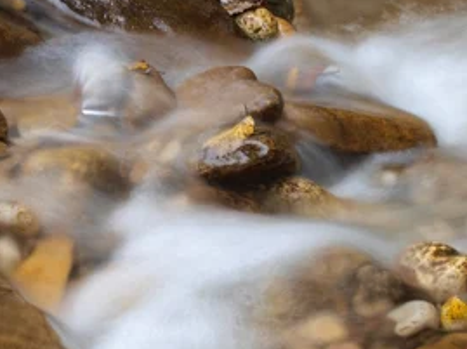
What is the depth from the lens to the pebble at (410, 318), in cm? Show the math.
Edges: (392, 326), (437, 309)
Real span across the view ≈ 15.1 cm
Apparent span = √((437 - 392)² + (326 - 309)²) = 48 px
Focal length ≈ 1080 px
Distance from the camera = focal length · real span / apparent span = 1080 · 15.1 / 48 = 339.8 cm
